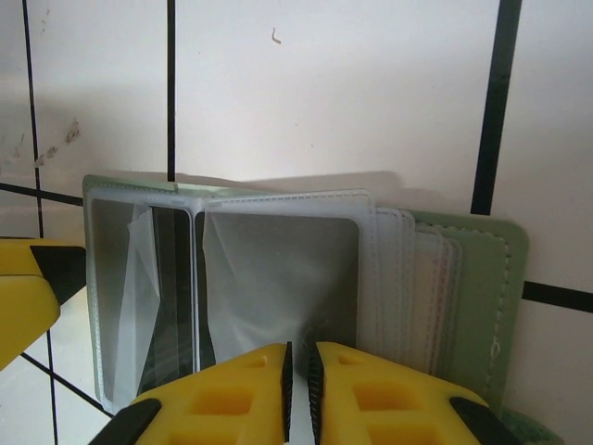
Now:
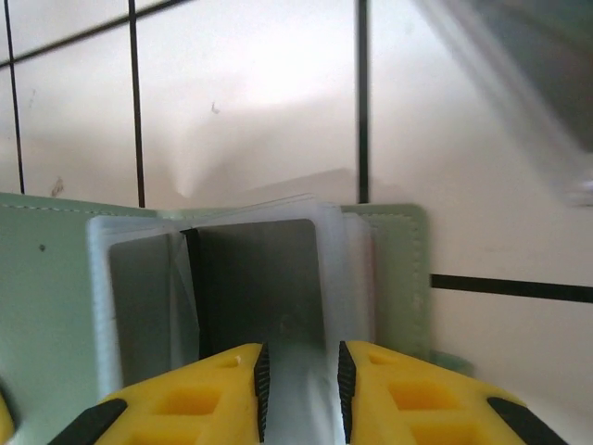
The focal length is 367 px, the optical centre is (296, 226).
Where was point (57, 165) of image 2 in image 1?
[73, 108]
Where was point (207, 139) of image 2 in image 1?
[261, 90]
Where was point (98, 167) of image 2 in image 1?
[120, 114]
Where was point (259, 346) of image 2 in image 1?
on the gripper
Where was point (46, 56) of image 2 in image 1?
out of view
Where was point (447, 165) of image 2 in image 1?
out of view
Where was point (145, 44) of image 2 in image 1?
out of view
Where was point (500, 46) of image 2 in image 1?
out of view
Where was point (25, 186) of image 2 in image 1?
[37, 130]
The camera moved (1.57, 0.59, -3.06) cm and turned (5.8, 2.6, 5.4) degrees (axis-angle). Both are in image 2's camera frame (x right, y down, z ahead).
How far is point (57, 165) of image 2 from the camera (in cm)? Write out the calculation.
Match in image 1: (73, 108)
Lens distortion: small
With the camera's turn undone = (73, 108) rotated by (-5.8, -2.6, -5.4) degrees = (47, 167)
Parallax in x = 47 - 57 = -10 px
Pixels from centre = 47 - 296 = -249 px
Depth = (focal length * move right - pixels from centre * move ahead) / parallax = (367 * 1.57 - (-249) * (-3.06)) / (-10) = (576.19 - 761.94) / (-10) = -185.75 / (-10) = 18.6 cm
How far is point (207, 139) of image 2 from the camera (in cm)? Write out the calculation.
Match in image 1: (261, 90)
Lens distortion: small
With the camera's turn undone = (261, 90) rotated by (-5.8, -2.6, -5.4) degrees = (235, 135)
Parallax in x = 235 - 207 = 28 px
Pixels from centre = 235 - 296 = -61 px
Depth = (focal length * move right - pixels from centre * move ahead) / parallax = (367 * 1.57 - (-61) * (-3.06)) / 28 = (576.19 - 186.66) / 28 = 389.53 / 28 = 13.9 cm
